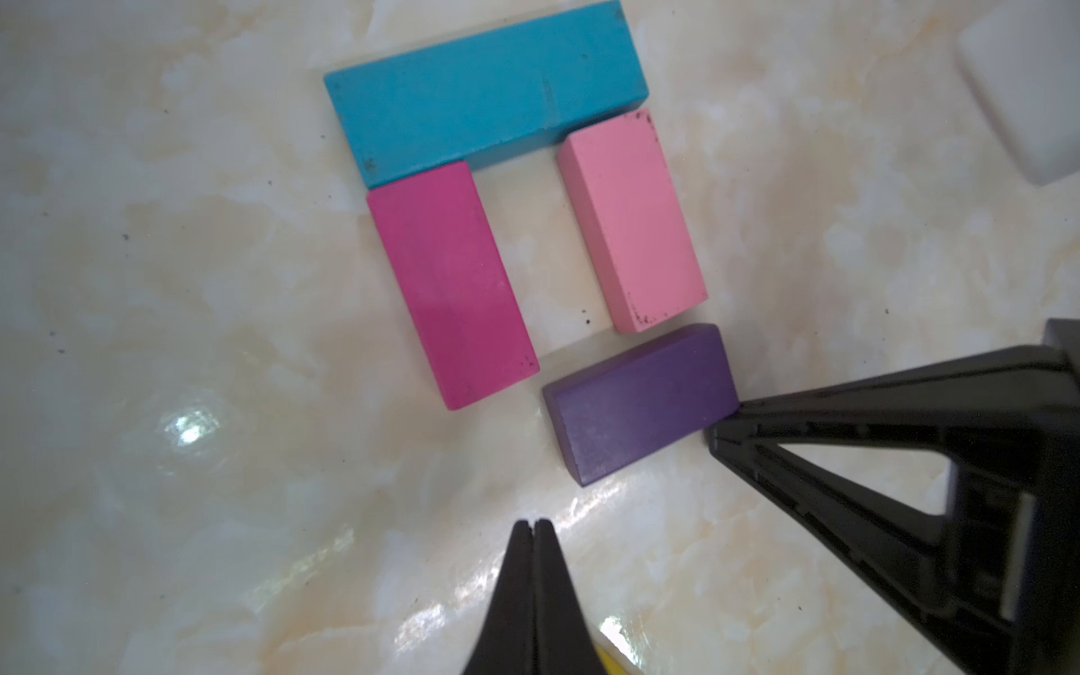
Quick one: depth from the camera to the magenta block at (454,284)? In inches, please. 4.1
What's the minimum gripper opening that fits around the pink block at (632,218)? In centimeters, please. 3.2
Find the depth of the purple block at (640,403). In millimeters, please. 119
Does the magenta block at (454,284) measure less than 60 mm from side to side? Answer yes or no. yes
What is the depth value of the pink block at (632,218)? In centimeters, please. 11.6
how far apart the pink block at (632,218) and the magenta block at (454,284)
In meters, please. 0.057
